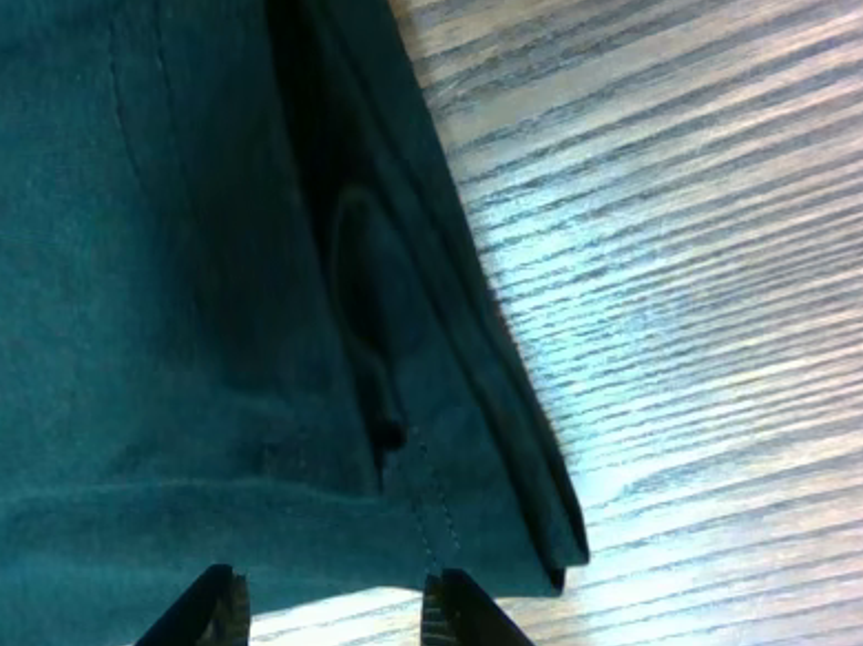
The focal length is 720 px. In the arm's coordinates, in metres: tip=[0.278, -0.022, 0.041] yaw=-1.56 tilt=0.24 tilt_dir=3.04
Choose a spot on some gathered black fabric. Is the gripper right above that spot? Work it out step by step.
Gathered black fabric: at (69, 344)
Spot straight below the gripper: (339, 382)
Offset right in the picture ~ -0.048 m
Offset up in the picture ~ 0.007 m
Picture right, in the arm's axes = (cos(yaw), sin(yaw)) = (cos(-1.56), sin(-1.56)) = (0.011, -1.000)
Picture up, in the arm's axes = (-sin(yaw), cos(yaw)) = (1.000, 0.011)
Move = offset right * picture right + offset up * picture up = -0.048 * (0.011, -1.000) + 0.007 * (1.000, 0.011) = (0.006, 0.048) m
Goal = tip + move = (0.278, -0.022) + (0.006, 0.048) = (0.284, 0.026) m
Distance to move = sqrt(0.006**2 + 0.048**2) = 0.048 m
Lined up (within 0.02 m)? 0.048 >= 0.02, so no
